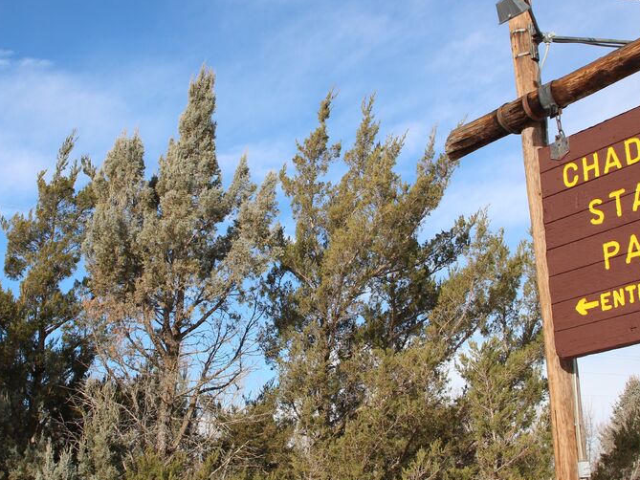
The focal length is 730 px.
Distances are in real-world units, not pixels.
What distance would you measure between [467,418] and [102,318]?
7.04 m

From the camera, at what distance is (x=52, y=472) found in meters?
11.5

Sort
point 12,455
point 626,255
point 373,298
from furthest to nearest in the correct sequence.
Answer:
point 373,298
point 12,455
point 626,255

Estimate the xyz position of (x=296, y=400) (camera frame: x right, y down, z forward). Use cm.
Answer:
(-44, 295, 1356)

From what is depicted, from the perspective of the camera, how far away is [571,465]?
4.65m

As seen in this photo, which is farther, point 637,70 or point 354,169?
point 354,169

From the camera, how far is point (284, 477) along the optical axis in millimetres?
12293

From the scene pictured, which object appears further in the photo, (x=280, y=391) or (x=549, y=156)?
(x=280, y=391)

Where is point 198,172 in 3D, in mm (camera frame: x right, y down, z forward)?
(-2618, -1455, 15728)

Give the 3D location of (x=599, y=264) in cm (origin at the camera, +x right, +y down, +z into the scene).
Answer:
(154, 13, 403)

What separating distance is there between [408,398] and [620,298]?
855 centimetres

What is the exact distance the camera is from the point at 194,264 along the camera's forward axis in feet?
47.3

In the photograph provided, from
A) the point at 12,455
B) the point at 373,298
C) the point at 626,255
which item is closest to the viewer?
the point at 626,255

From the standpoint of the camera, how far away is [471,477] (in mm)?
11955

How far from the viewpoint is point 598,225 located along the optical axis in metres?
4.05

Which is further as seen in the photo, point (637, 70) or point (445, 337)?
point (445, 337)

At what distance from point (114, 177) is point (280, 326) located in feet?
16.1

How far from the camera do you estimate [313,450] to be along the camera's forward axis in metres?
12.3

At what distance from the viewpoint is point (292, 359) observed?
1385 centimetres

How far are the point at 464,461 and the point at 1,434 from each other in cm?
801

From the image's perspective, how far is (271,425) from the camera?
13.5 metres

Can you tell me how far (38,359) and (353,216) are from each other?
677 centimetres

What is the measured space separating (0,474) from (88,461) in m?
1.48
